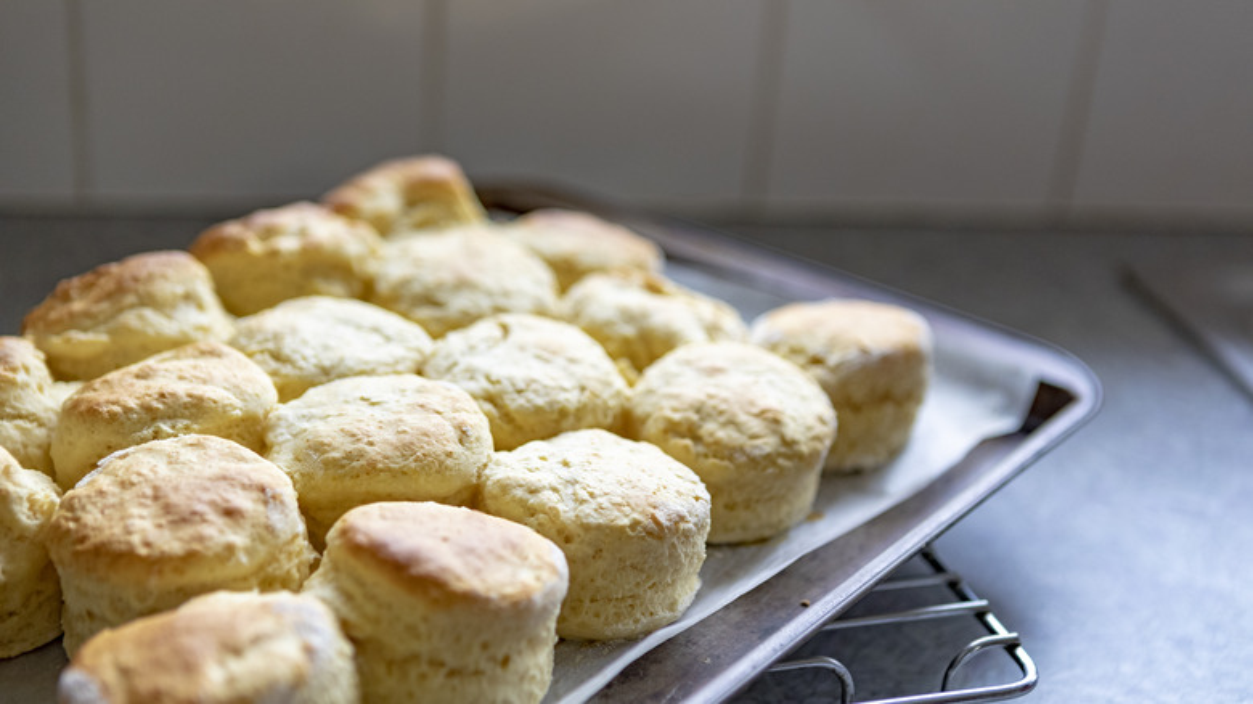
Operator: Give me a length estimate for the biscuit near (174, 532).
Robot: 6 cm
